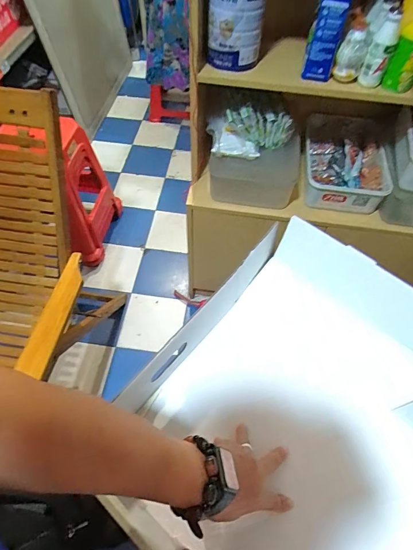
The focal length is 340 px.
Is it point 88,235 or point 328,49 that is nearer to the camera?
point 328,49

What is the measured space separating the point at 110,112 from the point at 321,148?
153.2 centimetres

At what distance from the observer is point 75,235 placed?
1.358 metres

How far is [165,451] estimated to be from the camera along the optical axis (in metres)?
0.296

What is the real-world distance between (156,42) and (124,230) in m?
0.964

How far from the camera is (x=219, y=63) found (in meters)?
0.775

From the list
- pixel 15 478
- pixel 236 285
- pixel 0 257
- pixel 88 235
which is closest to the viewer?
pixel 15 478

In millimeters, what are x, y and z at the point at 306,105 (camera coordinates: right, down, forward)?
(327, -553, 1116)

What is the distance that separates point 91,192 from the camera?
1627 mm

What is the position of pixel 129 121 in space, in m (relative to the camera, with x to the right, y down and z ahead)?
(-0.447, -0.895, 1.995)

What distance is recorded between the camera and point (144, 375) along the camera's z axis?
17.39 inches

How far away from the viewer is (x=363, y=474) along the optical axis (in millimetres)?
468

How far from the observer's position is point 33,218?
971mm

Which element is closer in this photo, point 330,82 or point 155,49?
point 330,82

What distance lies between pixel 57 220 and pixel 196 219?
0.396m

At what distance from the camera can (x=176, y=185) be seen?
1832mm

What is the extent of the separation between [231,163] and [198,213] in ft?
0.562

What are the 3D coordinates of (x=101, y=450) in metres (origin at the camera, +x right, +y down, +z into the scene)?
(-0.079, 0.132, 0.258)

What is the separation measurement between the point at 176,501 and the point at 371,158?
3.349 ft

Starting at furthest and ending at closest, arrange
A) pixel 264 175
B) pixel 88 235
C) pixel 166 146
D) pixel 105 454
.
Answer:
1. pixel 166 146
2. pixel 88 235
3. pixel 264 175
4. pixel 105 454

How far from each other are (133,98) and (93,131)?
53.5 centimetres

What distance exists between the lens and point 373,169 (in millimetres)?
991
